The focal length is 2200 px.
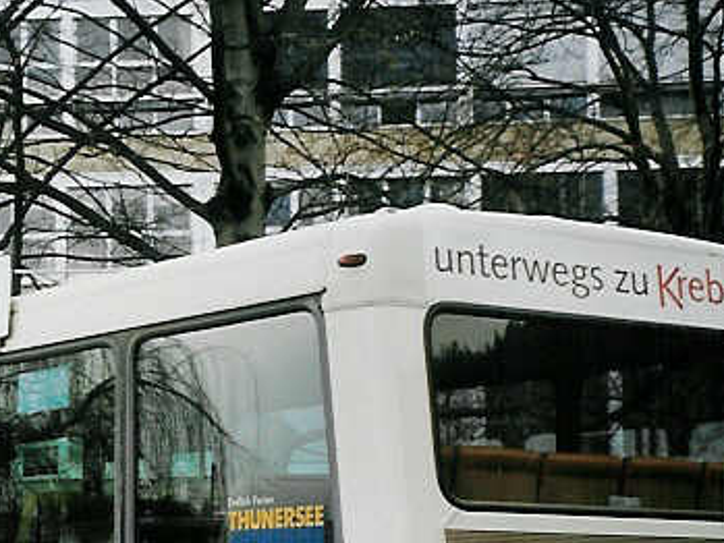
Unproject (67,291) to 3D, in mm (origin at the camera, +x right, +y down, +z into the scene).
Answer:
(-1238, 80, 9199)

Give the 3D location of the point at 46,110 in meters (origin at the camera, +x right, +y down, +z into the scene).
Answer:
(-2.00, -1.03, 13.92)

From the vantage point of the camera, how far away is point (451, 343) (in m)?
7.85

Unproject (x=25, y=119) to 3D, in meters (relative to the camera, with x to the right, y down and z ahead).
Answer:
(-2.23, -1.02, 14.54)

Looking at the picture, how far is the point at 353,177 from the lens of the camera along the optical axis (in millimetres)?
16077

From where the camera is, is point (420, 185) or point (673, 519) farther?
point (420, 185)

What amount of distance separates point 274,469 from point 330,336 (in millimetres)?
544

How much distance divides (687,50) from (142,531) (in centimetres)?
956

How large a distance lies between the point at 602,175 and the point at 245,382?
429 inches

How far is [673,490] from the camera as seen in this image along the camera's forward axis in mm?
8368

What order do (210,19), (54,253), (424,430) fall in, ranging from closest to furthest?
(424,430) < (210,19) < (54,253)

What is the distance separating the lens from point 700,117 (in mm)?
16864

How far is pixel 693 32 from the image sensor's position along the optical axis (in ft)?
53.2

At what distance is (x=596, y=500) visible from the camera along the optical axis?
26.6ft

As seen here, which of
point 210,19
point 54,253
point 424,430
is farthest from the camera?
point 54,253

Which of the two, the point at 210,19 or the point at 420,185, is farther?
the point at 420,185

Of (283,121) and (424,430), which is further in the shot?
(283,121)

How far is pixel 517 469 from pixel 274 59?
6441 millimetres

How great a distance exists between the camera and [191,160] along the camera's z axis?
18.3 metres

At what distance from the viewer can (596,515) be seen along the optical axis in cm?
804

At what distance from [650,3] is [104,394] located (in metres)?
9.13

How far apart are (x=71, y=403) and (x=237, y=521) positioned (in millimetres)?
1260

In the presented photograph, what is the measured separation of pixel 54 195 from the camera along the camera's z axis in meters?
14.1
